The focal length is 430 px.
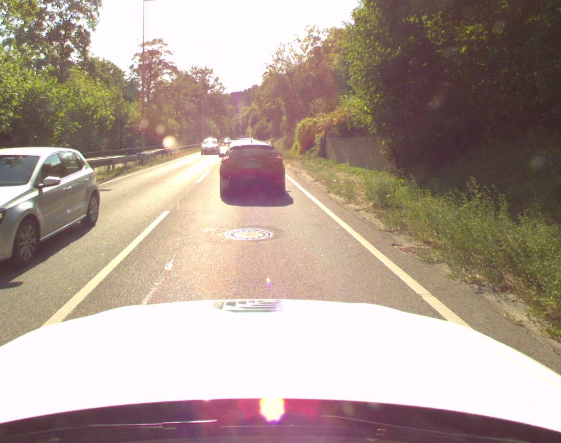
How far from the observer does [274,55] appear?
1907 inches

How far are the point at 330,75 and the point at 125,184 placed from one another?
4297cm

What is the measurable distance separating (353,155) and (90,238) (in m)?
14.9

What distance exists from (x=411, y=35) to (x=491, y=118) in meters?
3.23

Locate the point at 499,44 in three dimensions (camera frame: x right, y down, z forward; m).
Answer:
(5.21, -4.18, 10.28)

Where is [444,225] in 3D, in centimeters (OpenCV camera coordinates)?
(221, 1, 633)

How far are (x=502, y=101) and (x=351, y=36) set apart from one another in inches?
220

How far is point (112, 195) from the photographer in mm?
8703

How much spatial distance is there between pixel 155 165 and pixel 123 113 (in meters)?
7.63

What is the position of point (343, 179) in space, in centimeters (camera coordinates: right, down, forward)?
(210, -144, 1508)

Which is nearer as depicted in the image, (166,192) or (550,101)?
(550,101)

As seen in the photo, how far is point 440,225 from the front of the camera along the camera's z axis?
636cm

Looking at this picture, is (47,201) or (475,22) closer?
(47,201)

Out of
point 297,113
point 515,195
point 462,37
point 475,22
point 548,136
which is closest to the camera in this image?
point 515,195

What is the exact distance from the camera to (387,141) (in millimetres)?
12719

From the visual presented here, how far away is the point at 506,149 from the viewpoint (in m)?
9.75

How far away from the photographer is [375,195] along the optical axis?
957 centimetres

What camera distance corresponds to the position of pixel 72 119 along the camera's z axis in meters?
21.9

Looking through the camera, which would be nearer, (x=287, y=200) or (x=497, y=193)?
(x=497, y=193)

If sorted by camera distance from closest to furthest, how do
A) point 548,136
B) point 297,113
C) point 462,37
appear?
1. point 548,136
2. point 462,37
3. point 297,113

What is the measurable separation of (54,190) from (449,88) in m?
9.33

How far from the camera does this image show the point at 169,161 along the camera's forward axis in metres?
28.8

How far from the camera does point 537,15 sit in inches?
336
